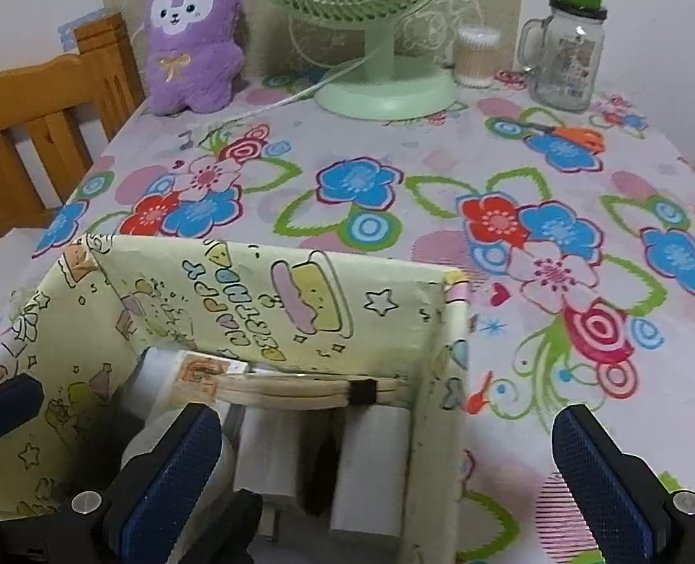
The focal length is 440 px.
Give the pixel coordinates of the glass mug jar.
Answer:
(570, 62)

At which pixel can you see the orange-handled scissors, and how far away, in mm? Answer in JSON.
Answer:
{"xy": [566, 134], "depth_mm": 430}

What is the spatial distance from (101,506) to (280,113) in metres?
0.489

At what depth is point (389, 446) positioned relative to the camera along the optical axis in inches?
6.67

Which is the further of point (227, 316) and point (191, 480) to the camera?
point (227, 316)

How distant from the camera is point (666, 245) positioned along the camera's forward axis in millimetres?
306

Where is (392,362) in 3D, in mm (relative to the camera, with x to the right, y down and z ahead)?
(21, 39, 208)

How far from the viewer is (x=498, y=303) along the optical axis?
0.912 ft

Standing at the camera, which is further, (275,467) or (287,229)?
(287,229)

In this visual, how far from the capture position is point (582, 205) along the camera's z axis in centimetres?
34.4

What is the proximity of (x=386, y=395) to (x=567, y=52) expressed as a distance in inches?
18.14

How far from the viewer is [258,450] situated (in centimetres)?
17.5

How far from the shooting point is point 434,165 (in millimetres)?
393

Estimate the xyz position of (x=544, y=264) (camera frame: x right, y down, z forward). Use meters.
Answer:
(0.143, -0.013, 0.300)

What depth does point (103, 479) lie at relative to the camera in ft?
0.656

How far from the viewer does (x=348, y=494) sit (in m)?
0.156

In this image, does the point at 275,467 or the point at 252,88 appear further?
the point at 252,88

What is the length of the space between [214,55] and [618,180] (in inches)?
18.68

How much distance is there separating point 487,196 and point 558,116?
0.710ft
